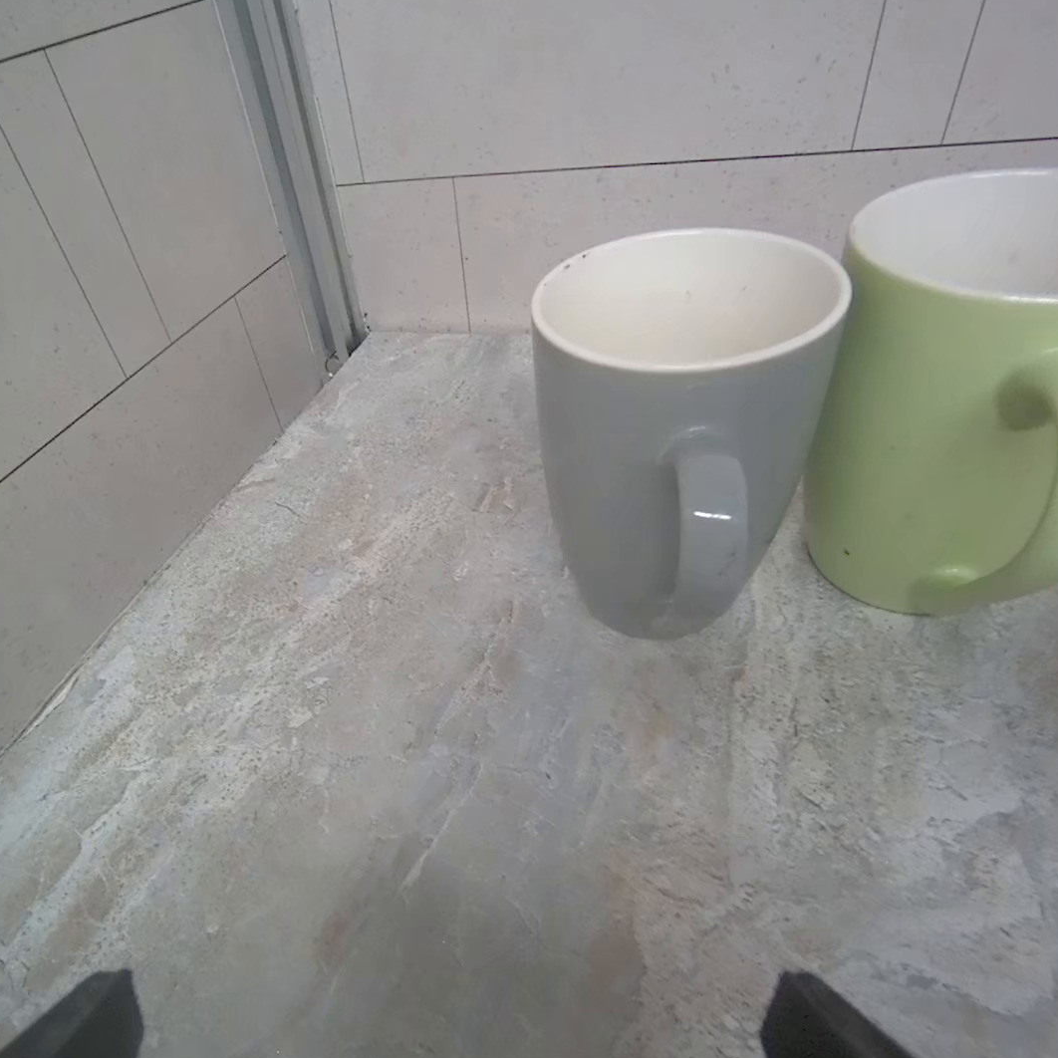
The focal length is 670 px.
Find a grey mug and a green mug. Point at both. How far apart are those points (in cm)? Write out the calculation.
Grey mug: at (665, 429), depth ≈ 16.2 cm
Green mug: at (974, 403), depth ≈ 16.4 cm
Offset across the image ≈ 7.7 cm
Depth offset = 16.4 − 16.2 = 0.2 cm
Distance = √(offset across the image² + depth offset²) = √(7.7² + 0.2²) = 7.7 cm
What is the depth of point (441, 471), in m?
0.322
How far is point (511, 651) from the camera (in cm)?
24.0
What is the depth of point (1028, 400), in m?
0.154
